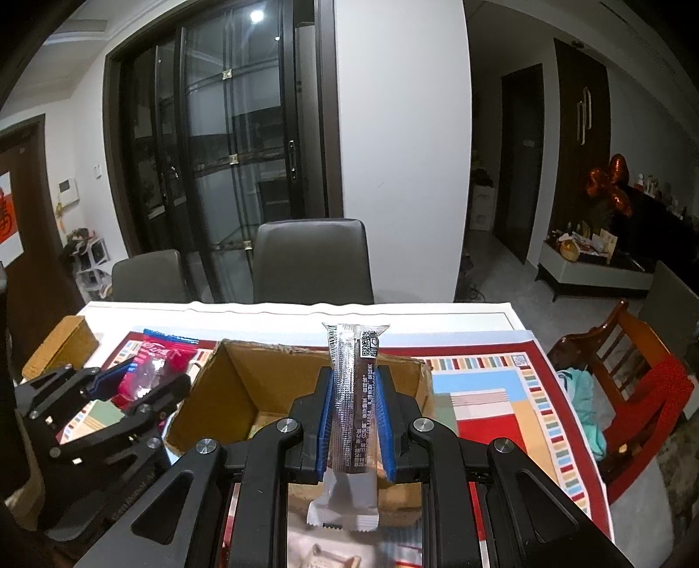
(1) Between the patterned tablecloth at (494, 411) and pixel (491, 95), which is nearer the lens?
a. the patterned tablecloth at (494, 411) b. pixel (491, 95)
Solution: a.
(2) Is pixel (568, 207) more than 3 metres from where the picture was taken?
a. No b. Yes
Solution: a.
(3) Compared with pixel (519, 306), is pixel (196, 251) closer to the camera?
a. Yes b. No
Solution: a.
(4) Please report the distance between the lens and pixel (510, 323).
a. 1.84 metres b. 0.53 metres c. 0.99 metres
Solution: b.
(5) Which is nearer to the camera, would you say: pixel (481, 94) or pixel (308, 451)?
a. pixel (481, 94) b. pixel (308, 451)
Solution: b.
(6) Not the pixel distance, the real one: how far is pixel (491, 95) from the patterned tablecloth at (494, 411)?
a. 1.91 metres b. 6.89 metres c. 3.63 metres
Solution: c.
